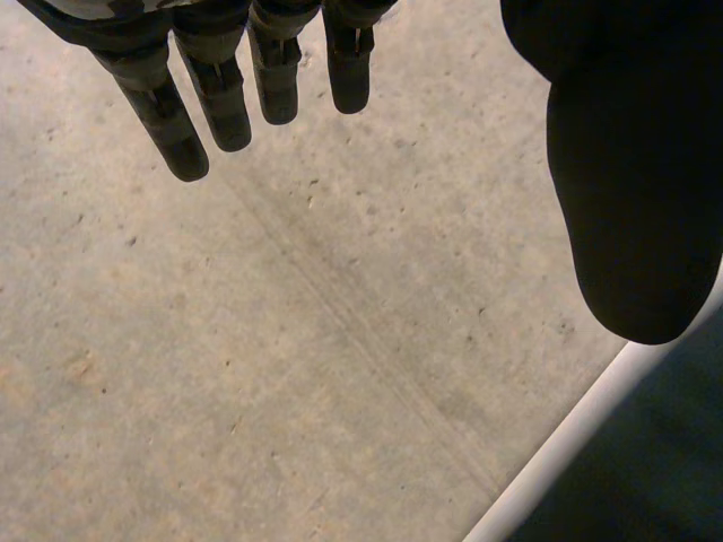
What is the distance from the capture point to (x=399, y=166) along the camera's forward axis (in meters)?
0.58

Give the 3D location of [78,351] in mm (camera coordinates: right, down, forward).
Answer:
(-292, 79, 452)

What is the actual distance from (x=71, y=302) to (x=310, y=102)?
1.200 ft

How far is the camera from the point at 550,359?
1.860 ft

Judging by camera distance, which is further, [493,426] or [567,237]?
[567,237]

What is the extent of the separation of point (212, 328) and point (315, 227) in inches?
6.57

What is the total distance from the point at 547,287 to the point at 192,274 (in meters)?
0.45

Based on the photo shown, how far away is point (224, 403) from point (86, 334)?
0.522 feet

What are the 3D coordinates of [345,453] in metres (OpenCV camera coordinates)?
(-0.019, 0.196, 0.486)

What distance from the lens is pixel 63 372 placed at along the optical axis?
445mm

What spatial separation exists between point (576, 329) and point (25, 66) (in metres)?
0.74

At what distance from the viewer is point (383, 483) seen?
0.49m

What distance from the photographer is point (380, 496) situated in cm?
48.4

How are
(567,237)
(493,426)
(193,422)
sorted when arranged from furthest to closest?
(567,237)
(493,426)
(193,422)

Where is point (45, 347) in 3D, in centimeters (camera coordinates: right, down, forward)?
(-32.2, 7.4, 44.6)

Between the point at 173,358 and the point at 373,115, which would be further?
the point at 373,115

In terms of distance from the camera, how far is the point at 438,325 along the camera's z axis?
54.4 centimetres

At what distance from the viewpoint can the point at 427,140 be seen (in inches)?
23.71

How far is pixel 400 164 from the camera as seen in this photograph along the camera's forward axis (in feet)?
1.92

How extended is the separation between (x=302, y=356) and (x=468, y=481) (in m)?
0.24

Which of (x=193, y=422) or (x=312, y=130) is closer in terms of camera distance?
(x=193, y=422)

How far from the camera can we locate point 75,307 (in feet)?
1.51

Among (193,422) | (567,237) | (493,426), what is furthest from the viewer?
(567,237)
